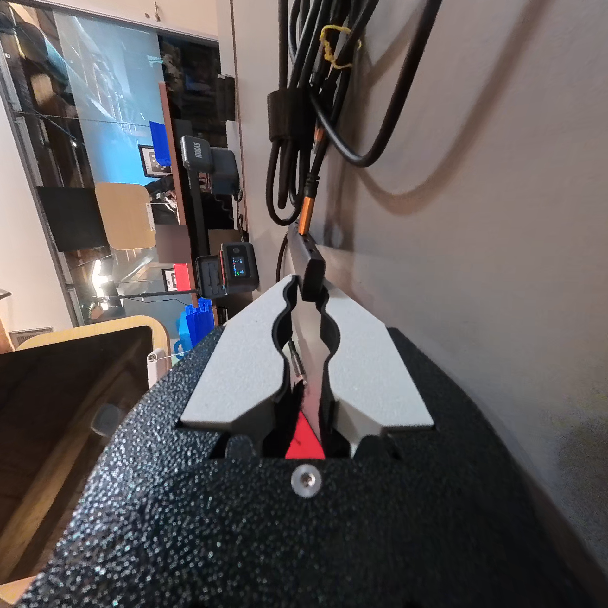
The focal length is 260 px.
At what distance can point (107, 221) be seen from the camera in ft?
4.42

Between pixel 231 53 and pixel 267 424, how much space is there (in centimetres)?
53.7

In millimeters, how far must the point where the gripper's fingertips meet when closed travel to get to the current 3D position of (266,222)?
199

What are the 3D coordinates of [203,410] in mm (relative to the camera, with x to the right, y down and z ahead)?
(-26, 28, 66)

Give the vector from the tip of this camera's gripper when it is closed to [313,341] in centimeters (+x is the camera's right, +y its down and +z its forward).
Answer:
(0.9, 4.8, 7.0)

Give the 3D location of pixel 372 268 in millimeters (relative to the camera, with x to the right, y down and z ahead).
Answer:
(36, -19, 134)

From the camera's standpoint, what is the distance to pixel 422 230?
101mm

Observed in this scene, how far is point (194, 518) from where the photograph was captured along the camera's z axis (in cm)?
4.5

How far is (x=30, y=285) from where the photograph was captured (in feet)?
9.81

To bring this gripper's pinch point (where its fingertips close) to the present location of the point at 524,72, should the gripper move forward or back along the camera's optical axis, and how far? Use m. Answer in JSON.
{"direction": "back", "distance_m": 0.087}

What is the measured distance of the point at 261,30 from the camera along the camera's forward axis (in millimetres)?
253

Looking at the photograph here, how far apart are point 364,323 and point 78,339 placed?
480 mm

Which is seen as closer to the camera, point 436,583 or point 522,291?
point 436,583

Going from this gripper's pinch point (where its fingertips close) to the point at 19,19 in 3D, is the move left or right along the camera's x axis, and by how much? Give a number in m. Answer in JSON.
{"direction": "left", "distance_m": 2.756}

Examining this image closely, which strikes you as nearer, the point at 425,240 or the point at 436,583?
the point at 436,583

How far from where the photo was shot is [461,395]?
7.1 centimetres

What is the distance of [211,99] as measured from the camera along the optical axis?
10.581 ft

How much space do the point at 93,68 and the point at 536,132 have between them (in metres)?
4.32

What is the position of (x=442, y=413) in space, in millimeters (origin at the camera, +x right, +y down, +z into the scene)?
(36, 28, 66)

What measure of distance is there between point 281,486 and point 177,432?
3.0 centimetres

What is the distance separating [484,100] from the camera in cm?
7.5

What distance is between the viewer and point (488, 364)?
0.272ft

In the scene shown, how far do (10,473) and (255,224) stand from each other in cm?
47.7

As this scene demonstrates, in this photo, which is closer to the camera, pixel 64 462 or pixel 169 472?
pixel 169 472

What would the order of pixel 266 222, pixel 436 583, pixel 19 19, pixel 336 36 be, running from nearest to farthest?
pixel 436 583, pixel 336 36, pixel 266 222, pixel 19 19

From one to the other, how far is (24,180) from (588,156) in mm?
4262

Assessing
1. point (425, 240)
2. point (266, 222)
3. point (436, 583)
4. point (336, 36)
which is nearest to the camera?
point (436, 583)
